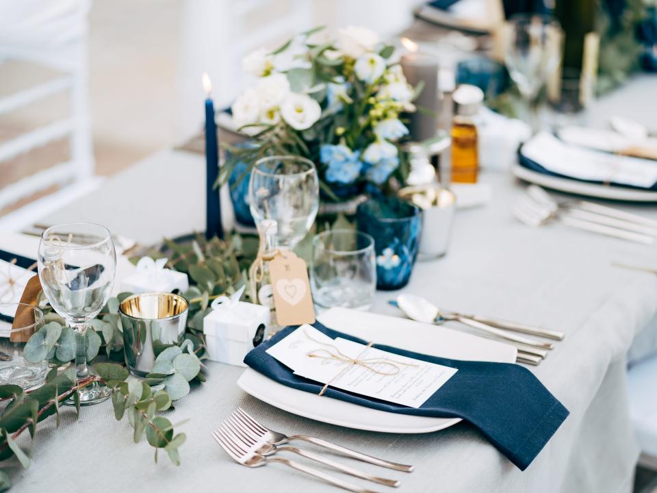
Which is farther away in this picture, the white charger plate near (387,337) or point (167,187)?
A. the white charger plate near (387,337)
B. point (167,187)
B.
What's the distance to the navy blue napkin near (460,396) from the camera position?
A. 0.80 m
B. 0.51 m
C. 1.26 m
C.
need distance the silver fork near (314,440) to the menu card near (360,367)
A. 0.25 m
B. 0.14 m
B.
